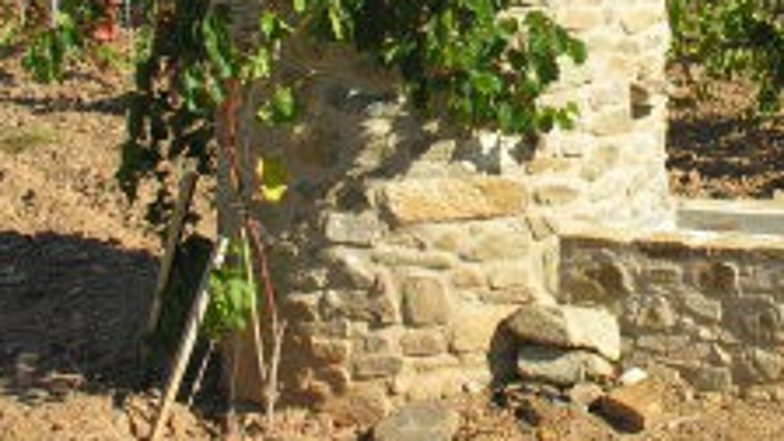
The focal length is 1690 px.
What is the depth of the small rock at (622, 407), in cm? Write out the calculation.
Edges: (590, 407), (662, 407)
Real size ~ 24.6 cm
Size in the image = 662 - 590 = 72 px
Distance from the camera = focal length * real size / size in the image = 1690 * 24.6 / 72 = 577.4 cm
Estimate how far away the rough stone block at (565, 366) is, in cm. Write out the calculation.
Edges: (515, 364), (616, 373)
Real size ~ 35.1 cm
Size in the image = sqrt((616 - 515)**2 + (373 - 364)**2) = 101 px
Distance from the camera = focal length * real size / size in the image = 1690 * 35.1 / 101 = 587.3 cm
